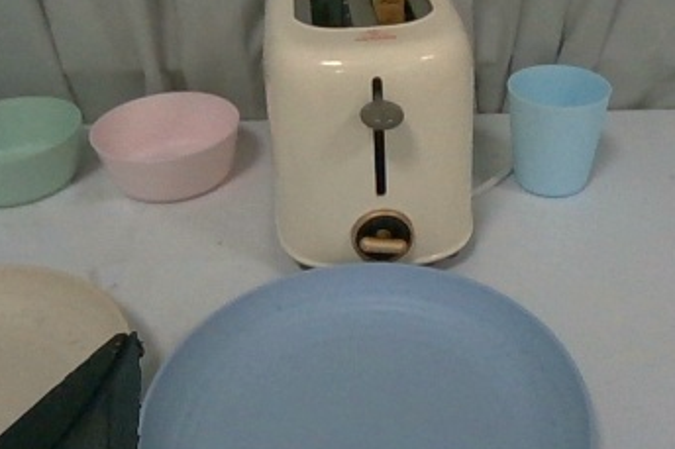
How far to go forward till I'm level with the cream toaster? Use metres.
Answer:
0.333 m
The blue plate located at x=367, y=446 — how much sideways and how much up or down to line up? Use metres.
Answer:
0.008 m to the left and 0.257 m down
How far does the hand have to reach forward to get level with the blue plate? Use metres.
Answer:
0.198 m
